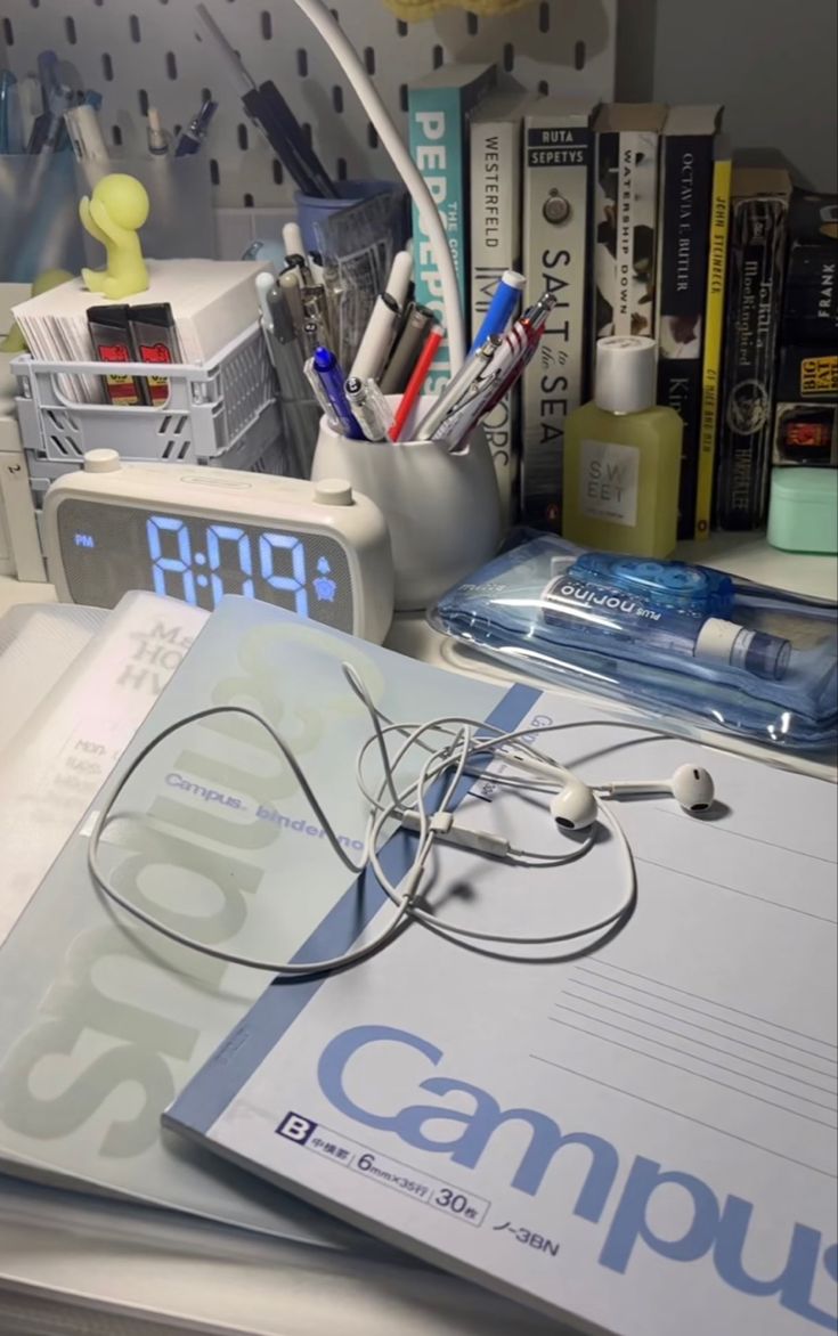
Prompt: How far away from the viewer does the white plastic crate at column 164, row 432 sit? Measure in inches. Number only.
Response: 34.4

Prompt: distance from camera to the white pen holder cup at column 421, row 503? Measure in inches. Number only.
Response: 33.3

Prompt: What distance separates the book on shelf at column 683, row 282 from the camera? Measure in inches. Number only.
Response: 34.9

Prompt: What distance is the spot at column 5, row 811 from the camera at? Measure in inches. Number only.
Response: 27.8

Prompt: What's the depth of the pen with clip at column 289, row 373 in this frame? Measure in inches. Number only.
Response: 36.8

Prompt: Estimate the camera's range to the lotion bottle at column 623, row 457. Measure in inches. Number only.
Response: 34.7

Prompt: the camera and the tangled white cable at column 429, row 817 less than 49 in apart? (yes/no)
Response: yes

